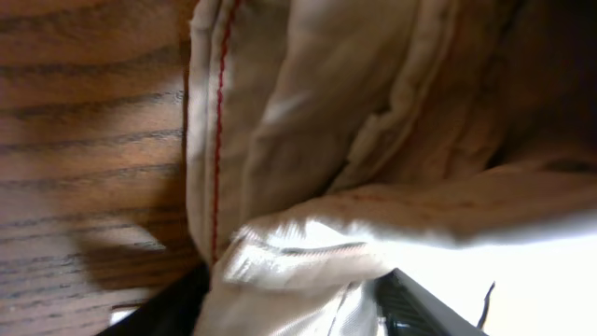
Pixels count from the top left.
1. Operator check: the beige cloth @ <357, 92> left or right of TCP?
Going by the photo, right.
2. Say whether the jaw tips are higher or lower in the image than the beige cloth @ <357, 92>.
In the image, the jaw tips appear lower than the beige cloth @ <357, 92>.
